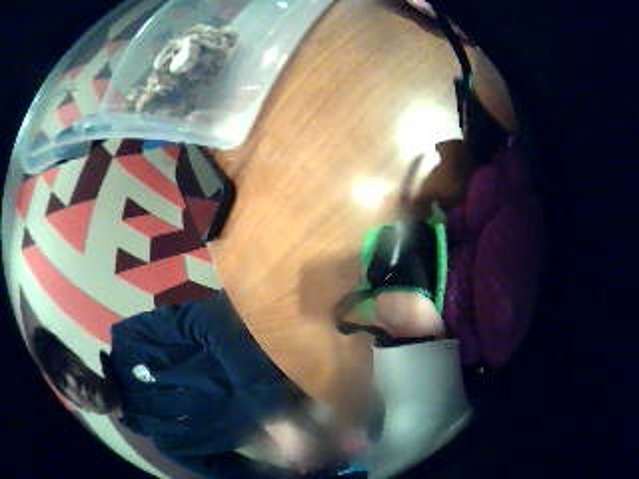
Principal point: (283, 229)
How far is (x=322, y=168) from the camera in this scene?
8.2 cm

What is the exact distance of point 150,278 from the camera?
0.84 metres

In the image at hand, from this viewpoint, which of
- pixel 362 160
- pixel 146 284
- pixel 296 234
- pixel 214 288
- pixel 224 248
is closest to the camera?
pixel 362 160

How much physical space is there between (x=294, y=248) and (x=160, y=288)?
3.970ft

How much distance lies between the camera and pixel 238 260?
5.54 inches

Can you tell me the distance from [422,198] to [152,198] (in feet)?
6.01

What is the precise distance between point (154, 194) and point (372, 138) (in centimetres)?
184.1

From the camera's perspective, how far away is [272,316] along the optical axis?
11.9 centimetres

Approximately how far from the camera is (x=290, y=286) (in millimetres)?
104

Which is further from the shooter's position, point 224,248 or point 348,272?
point 224,248

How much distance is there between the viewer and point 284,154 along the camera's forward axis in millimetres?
97

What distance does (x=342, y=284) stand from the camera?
80 millimetres

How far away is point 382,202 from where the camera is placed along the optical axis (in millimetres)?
64

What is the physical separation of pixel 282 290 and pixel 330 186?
78 mm

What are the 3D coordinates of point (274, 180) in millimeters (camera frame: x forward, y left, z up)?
(104, 6, 34)

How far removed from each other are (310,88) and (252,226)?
11.0 centimetres

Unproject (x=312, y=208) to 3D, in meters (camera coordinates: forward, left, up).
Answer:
(0.088, -0.017, 0.012)

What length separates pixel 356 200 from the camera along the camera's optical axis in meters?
0.07

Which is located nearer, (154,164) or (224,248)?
(224,248)

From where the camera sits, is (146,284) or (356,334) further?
(146,284)

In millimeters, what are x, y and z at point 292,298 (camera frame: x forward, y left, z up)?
(104, -6, -49)

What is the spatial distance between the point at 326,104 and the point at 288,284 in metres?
0.12

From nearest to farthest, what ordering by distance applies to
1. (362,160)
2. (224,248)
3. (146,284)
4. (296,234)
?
(362,160), (296,234), (224,248), (146,284)
